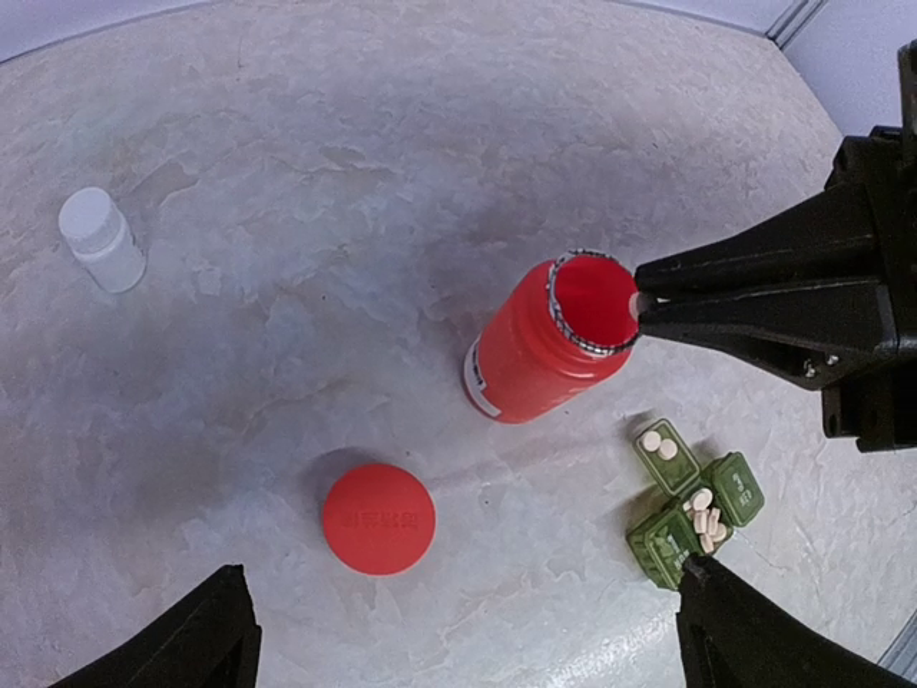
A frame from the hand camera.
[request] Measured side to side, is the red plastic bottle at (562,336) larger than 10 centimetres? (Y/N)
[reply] N.
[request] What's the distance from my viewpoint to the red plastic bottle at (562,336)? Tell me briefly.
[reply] Close to 17.2 centimetres.
